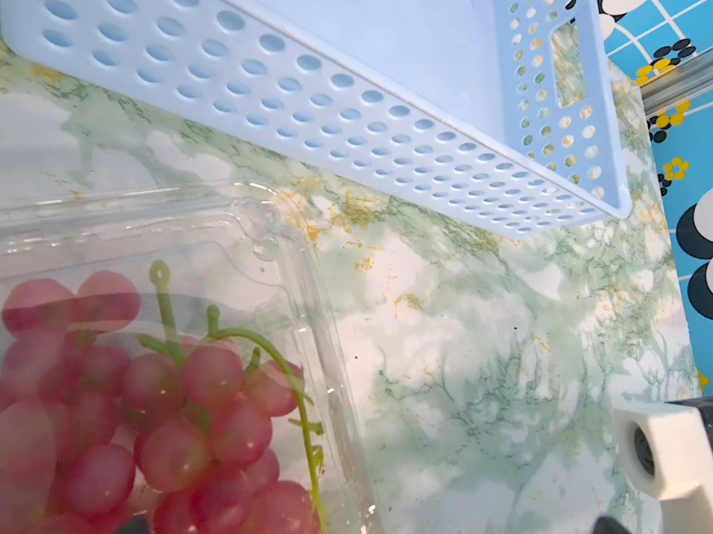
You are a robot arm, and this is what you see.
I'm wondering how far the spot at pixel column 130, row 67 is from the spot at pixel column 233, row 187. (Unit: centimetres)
About 6.1 cm.
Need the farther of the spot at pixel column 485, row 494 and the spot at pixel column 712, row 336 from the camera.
The spot at pixel column 712, row 336.
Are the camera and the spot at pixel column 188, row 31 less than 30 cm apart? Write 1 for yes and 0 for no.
1
